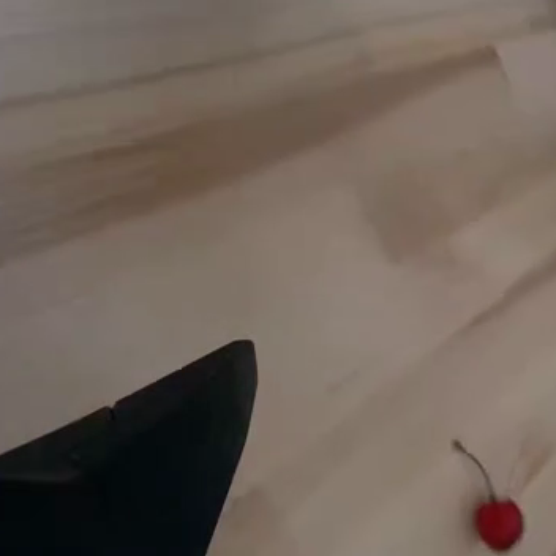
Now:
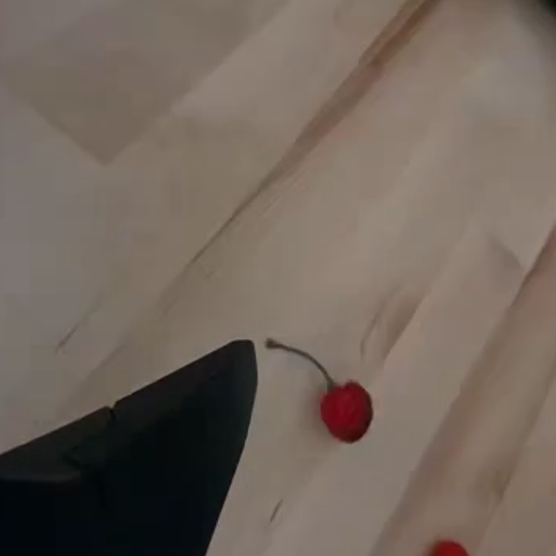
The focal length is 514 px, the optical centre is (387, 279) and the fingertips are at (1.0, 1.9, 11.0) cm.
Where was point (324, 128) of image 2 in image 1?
[528, 287]
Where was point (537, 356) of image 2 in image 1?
out of view
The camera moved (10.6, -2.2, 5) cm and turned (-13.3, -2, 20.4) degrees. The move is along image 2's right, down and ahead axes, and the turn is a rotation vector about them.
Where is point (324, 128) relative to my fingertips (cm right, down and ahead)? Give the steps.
Match in image 1: (528, 287)
Lens distortion: small
With the camera's turn undone = (528, 287) rotated by (13.3, 2, -20.4) degrees = (524, 112)
Disparity in x = 524 - 324 = 200 px
Pixels from centre = 524 - 387 = 137 px
Depth = (focal length * move right - pixels from centre * move ahead) / disparity = (514 * 10.6 - 137 * 5) / 200 = (5448.4 - 685) / 200 = 4763.4 / 200 = 23.8 cm
Right of the camera = (x - centre x) * depth / focal length = (324 - 387) * 23.8 / 514 = -2.9 cm
Down from the camera = (y - centre y) * depth / focal length = (128 - 279) * 23.8 / 514 = -7.0 cm
From the fingertips = (right, down, depth) - fingertips = (-2.9, -7.0, 23.8) - (1.0, 1.9, 11.0) = (-3.9, -8.9, 12.8) cm
Would the fingertips close on that exact spot? no
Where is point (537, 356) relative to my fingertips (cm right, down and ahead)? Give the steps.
Match in image 1: out of view, so can't triangulate
Depth by eye: about 27.7 cm
Right of the camera = (x - centre x) * depth / focal length = (537 - 387) * 27.7 / 514 = 8.1 cm
Down from the camera = (y - centre y) * depth / focal length = (356 - 279) * 27.7 / 514 = 4.1 cm
From the fingertips = (right, down, depth) - fingertips = (8.1, 4.1, 27.7) - (1.0, 1.9, 11.0) = (7.1, 2.2, 16.7) cm
Would the fingertips close on that exact spot? no
